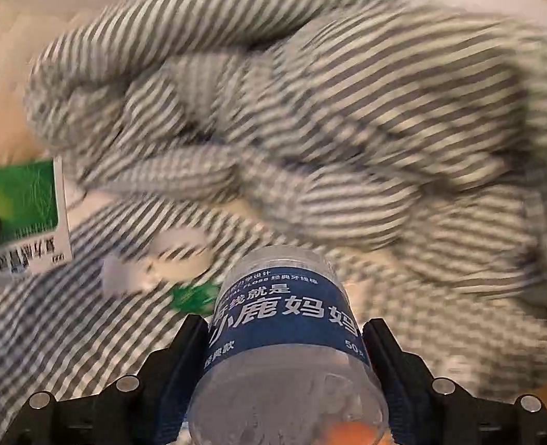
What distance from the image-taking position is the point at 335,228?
41.7 cm

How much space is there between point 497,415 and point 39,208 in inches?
9.90

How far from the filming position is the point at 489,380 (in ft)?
0.883

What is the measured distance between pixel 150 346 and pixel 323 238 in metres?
0.257

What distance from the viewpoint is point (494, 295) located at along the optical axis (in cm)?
33.8

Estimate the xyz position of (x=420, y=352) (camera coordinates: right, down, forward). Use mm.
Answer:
(163, 143, 308)

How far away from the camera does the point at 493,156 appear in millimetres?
302

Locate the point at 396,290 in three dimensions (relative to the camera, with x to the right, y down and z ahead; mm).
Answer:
(153, 83, 370)

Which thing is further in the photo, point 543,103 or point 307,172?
point 307,172

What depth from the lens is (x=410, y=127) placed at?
1.060 ft

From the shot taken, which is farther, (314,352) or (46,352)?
(46,352)

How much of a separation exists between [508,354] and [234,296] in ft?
1.254

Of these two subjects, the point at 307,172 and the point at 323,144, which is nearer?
the point at 323,144

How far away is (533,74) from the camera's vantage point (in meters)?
0.196

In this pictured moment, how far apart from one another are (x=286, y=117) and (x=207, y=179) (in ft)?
0.491

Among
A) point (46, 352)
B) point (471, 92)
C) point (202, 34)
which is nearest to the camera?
point (471, 92)

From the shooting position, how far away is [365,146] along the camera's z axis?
1.189ft

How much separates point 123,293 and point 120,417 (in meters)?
0.354

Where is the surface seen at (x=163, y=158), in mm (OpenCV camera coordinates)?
(-179, -105, 494)

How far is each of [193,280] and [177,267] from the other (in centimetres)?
2.7

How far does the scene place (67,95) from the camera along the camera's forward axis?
0.401 metres

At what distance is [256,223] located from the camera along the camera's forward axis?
48.2 centimetres

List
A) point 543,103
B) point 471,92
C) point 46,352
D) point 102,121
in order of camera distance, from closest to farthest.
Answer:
point 543,103 < point 471,92 < point 46,352 < point 102,121
